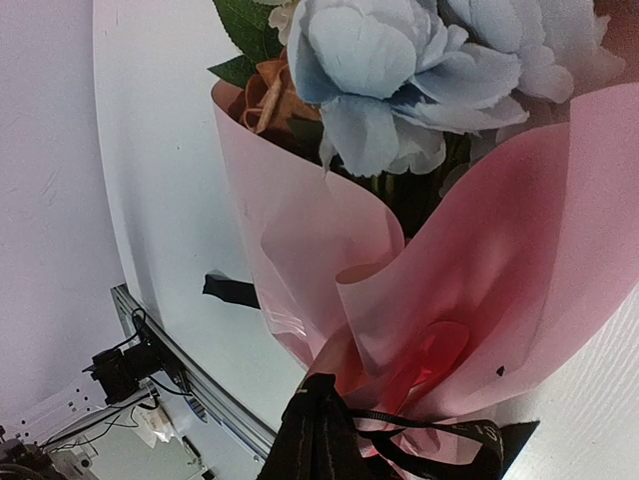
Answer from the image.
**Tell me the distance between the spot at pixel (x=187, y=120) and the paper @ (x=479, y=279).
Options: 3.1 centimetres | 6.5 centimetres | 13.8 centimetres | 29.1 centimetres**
29.1 centimetres

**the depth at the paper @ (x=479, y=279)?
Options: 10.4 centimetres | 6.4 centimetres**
10.4 centimetres

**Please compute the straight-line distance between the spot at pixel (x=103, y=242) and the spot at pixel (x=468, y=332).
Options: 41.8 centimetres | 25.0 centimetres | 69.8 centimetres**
69.8 centimetres

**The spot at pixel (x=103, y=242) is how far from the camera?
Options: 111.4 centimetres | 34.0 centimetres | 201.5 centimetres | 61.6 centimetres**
61.6 centimetres

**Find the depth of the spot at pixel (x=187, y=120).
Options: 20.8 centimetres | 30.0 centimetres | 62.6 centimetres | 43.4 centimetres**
30.0 centimetres

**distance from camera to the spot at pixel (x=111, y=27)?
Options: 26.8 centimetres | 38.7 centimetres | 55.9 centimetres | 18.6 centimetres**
38.7 centimetres

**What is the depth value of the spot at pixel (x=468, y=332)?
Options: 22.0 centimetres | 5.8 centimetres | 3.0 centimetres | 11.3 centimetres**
11.3 centimetres

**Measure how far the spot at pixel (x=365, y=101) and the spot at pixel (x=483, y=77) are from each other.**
3.2 centimetres

